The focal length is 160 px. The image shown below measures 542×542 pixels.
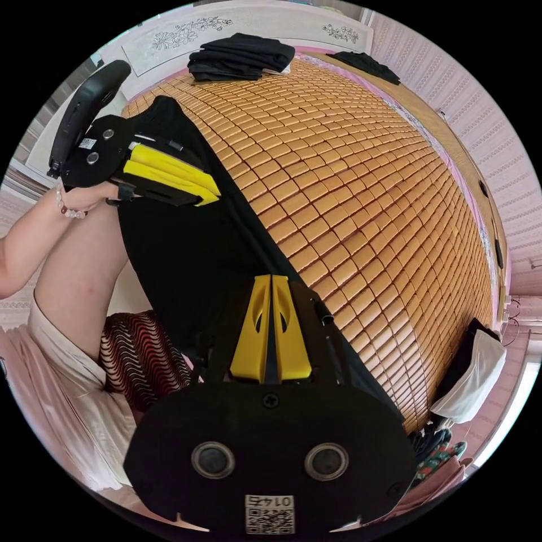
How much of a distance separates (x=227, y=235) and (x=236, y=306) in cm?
12.2

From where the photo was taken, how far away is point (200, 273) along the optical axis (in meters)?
0.181

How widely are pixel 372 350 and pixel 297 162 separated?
291 millimetres

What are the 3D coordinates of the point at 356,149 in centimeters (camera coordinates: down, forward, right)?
(-23.2, 21.0, 15.7)

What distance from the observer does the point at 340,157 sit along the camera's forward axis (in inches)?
8.18

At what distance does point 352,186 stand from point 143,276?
33.2 cm

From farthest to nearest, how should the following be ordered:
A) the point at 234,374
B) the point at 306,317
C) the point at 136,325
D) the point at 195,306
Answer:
the point at 136,325
the point at 195,306
the point at 306,317
the point at 234,374

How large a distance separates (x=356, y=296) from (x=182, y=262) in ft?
0.741

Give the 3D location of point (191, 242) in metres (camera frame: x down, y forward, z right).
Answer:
(-0.042, 0.183, -0.101)

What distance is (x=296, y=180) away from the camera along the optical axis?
0.196 metres

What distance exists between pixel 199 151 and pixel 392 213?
1.073 ft

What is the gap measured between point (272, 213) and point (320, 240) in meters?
0.071

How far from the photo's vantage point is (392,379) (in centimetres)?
18.0

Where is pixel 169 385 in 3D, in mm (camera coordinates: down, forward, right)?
(273, 290, -255)

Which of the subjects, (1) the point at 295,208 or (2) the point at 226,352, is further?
(1) the point at 295,208

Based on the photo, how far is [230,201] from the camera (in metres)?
0.187

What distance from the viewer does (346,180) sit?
204 millimetres

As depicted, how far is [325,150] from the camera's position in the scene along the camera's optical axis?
0.205 m

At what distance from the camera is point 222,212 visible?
0.187 meters

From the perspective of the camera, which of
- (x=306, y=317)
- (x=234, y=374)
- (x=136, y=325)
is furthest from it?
(x=136, y=325)

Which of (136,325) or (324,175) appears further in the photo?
(136,325)

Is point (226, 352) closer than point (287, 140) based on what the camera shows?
Yes

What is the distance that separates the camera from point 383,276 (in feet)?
0.624
